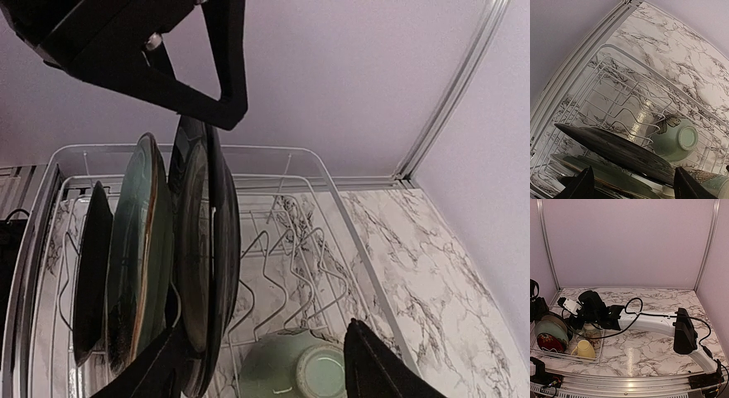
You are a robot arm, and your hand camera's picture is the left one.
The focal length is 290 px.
- If you want to line up with the small pale green bowl near [298, 365], is it a left or a right move?
(A) right
(B) left
- A
- Tell me the up/down offset of the small pale green bowl near [298, 365] relative to the end effector's line of sight in the wrist image.
(A) up by 12.0 centimetres
(B) down by 12.0 centimetres
- B
- tcp to the small pale green bowl near [298, 365] along the approach axis, how far
(A) 5.9 centimetres
(B) 12.0 centimetres
(C) 2.9 centimetres
(D) 1.4 centimetres
- A
